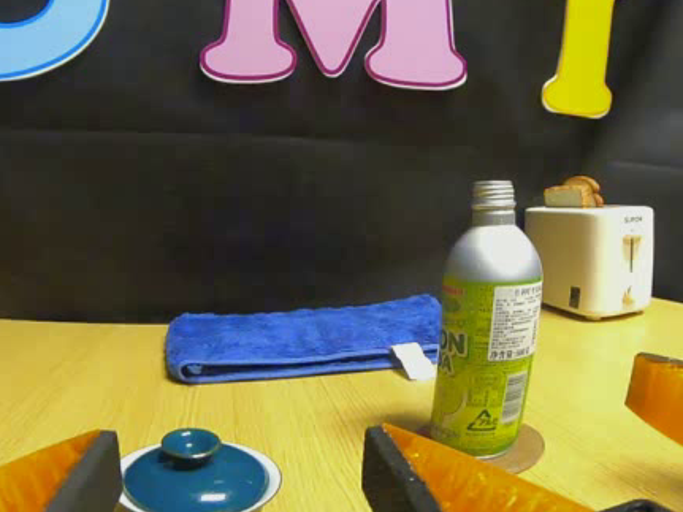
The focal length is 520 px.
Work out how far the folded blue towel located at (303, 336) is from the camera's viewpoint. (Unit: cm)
Around 55.1 centimetres.
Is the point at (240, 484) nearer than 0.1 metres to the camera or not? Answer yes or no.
No.
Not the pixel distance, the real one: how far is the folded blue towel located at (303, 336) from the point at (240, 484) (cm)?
Around 35.5 centimetres.
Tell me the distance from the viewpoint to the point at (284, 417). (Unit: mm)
Around 391 millimetres.
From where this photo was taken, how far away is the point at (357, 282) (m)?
Around 0.715 metres.
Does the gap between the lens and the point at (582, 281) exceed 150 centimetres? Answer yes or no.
No.
